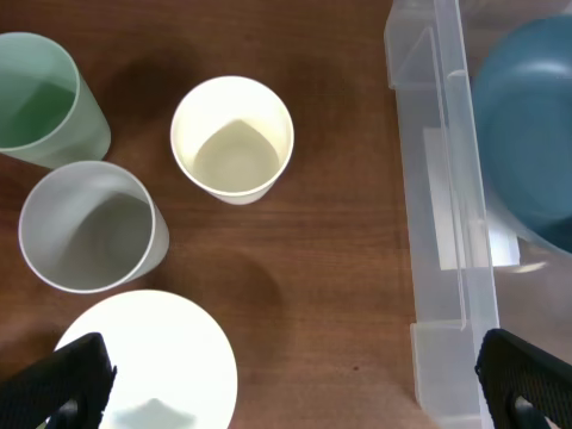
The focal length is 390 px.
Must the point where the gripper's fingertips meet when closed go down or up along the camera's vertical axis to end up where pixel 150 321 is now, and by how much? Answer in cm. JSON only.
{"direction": "down", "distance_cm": 4.2}

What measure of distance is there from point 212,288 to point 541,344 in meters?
0.273

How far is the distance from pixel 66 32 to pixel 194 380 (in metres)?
0.309

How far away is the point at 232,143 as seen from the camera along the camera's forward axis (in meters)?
0.315

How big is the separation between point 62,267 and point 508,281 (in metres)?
0.336

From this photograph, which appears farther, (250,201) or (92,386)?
(250,201)

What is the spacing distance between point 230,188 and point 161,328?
0.118 meters

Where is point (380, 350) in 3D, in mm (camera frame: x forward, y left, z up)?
(303, -75, -108)

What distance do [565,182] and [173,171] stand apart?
337mm

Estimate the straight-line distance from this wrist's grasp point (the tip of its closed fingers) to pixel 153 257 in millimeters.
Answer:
177

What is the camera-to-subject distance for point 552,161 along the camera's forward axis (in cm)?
33.3

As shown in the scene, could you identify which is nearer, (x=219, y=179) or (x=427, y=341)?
(x=427, y=341)

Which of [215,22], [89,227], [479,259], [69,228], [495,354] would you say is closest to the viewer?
[495,354]

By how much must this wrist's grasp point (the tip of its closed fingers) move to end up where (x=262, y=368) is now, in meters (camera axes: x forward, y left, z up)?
(0.201, 0.020, -0.084)

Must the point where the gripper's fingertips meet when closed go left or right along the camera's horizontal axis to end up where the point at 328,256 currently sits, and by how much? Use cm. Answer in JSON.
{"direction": "right", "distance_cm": 3.2}

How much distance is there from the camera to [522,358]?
0.077 metres

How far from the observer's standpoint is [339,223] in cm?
32.0

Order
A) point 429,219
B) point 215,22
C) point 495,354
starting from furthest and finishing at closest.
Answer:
point 215,22 → point 429,219 → point 495,354

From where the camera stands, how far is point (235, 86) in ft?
0.831

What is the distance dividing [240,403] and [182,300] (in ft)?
0.320

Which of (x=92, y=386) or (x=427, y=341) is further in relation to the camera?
(x=427, y=341)

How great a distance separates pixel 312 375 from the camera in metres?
0.297

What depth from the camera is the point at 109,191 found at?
0.908 ft

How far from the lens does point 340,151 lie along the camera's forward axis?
0.331 m

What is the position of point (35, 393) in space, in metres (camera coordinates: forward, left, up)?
(0.070, 0.045, -0.032)

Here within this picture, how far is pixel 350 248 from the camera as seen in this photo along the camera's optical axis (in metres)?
0.316

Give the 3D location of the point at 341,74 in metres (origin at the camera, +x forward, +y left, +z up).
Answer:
(0.344, -0.050, 0.125)
